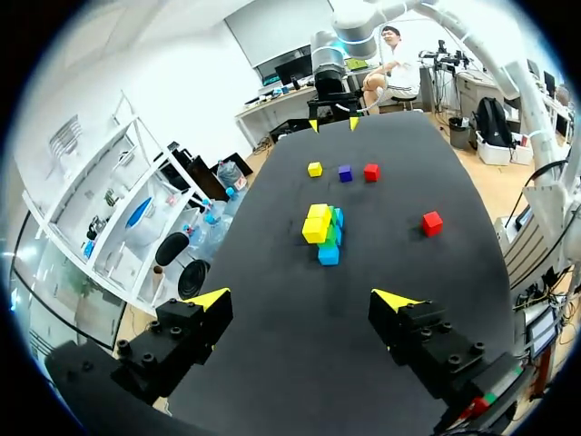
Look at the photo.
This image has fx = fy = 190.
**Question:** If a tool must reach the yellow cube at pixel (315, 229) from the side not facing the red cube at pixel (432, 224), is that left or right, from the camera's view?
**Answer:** left

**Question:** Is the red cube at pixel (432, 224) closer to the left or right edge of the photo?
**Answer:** right

